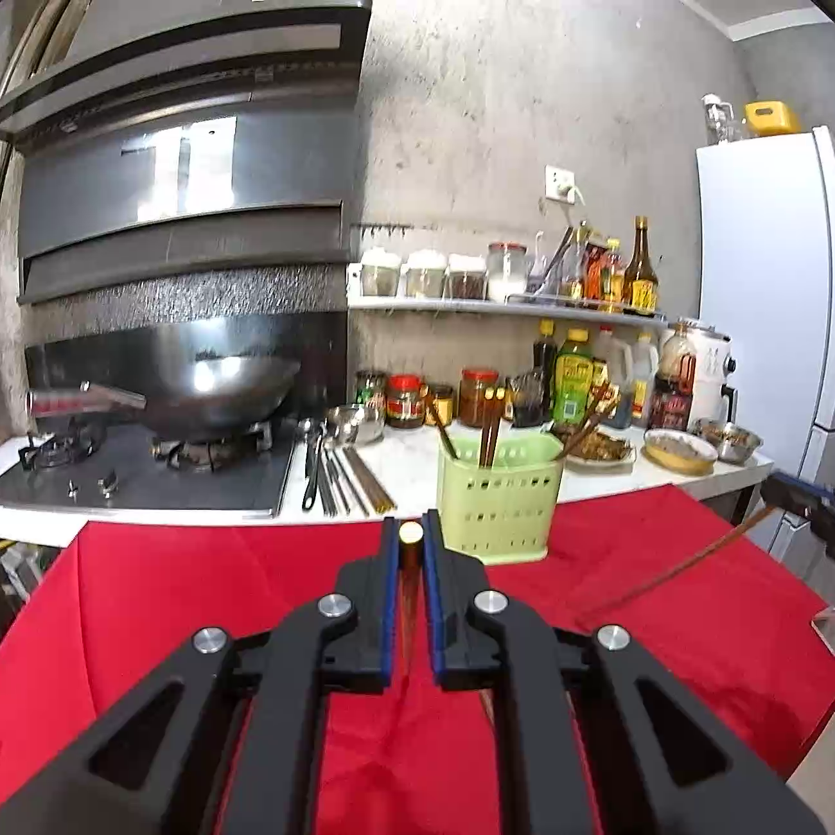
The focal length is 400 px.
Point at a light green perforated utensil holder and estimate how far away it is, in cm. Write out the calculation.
Location: (497, 514)
Edge pixels: (436, 503), (557, 495)
Size in the image = sqrt((557 - 436)**2 + (503 - 495)**2) = 121 px
True size ~ 13.7 cm
Distance from the camera = focal length * true size / size in the image = 400 * 13.7 / 121 = 45.3 cm
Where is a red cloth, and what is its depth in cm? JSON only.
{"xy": [408, 758], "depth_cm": 21.6}
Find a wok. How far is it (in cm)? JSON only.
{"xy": [198, 415], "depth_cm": 53.6}
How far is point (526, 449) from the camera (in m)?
0.476
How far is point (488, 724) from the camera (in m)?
0.244
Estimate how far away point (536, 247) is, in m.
0.758
